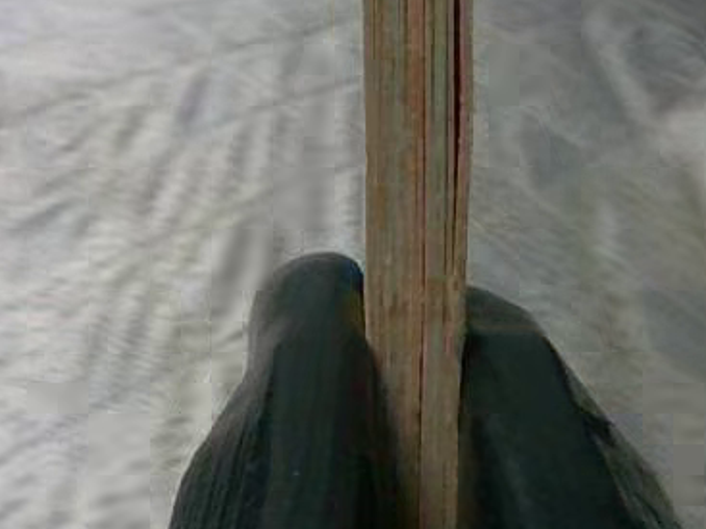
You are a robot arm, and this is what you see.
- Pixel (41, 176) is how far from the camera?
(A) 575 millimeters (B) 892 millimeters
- A
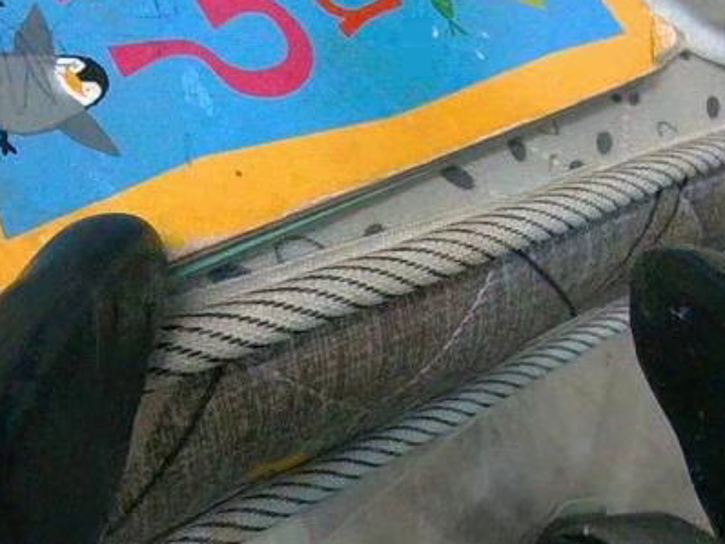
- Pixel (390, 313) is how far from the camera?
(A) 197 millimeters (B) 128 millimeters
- B
